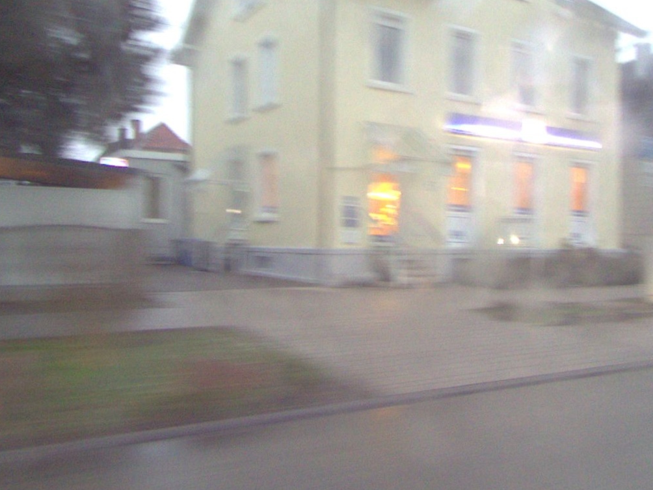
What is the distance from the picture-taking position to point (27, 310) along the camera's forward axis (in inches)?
437

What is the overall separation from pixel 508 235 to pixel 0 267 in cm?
1256

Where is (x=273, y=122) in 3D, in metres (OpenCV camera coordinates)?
(-1.65, -3.66, 19.78)

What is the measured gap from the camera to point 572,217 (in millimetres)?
22264

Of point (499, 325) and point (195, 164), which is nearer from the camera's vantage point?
point (499, 325)

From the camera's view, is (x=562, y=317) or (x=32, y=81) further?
(x=32, y=81)

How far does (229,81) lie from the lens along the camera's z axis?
22.9 meters

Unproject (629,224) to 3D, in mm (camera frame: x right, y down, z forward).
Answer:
(13263, -843, 28013)

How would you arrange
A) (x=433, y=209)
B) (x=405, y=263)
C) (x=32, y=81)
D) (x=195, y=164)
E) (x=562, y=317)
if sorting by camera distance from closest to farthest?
(x=562, y=317) < (x=32, y=81) < (x=405, y=263) < (x=433, y=209) < (x=195, y=164)

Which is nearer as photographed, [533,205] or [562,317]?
[562,317]

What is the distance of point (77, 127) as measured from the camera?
10.4m

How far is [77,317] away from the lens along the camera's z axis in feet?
22.2

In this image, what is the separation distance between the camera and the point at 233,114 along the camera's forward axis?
22.4 meters

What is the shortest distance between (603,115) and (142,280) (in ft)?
66.6

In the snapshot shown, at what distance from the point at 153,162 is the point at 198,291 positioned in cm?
1404

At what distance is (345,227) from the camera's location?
17.1 metres

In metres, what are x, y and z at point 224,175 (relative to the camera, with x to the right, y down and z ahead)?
(-3.71, -2.42, 23.08)

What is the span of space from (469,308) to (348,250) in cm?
550

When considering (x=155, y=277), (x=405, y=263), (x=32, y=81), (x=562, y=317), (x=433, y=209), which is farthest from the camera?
(x=433, y=209)

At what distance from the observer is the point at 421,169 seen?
18.5 meters

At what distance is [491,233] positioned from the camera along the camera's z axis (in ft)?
65.4

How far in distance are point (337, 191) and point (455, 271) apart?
414cm

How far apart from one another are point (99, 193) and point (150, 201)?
57.3ft
